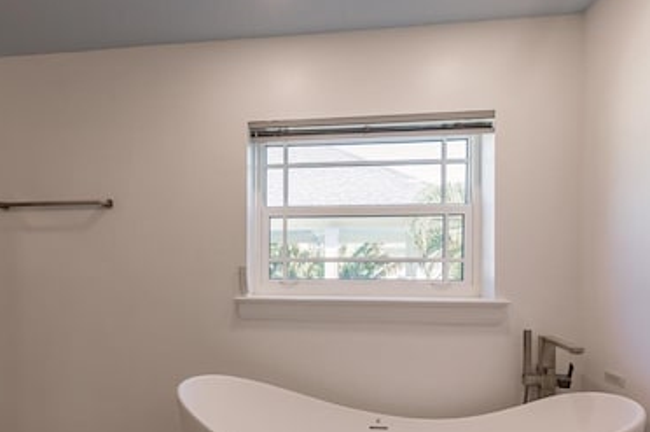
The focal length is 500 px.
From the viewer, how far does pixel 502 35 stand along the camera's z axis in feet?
7.68

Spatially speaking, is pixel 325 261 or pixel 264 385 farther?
pixel 325 261

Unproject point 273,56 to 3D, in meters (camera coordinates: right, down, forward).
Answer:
(-0.25, -0.71, 2.34)

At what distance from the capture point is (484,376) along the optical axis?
7.23 ft

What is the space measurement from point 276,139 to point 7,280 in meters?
1.48

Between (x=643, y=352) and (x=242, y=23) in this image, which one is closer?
(x=643, y=352)

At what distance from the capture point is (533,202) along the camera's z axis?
2.29m

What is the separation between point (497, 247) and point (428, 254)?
30 centimetres

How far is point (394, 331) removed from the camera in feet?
7.29

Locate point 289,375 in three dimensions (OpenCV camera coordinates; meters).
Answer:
(-0.17, 0.72, 2.20)

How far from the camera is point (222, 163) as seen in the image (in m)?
2.29

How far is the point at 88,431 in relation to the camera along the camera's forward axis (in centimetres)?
215

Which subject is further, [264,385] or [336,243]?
[336,243]

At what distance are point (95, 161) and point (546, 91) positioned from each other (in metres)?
2.00

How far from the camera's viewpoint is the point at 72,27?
2.09 meters

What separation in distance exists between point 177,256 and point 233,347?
1.62 ft

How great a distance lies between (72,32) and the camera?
7.00 feet

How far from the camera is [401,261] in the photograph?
2414 mm

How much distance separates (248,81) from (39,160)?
1.08 metres

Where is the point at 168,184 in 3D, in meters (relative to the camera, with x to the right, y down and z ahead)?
(-0.74, -0.15, 2.27)

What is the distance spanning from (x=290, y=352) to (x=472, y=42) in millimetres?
1535
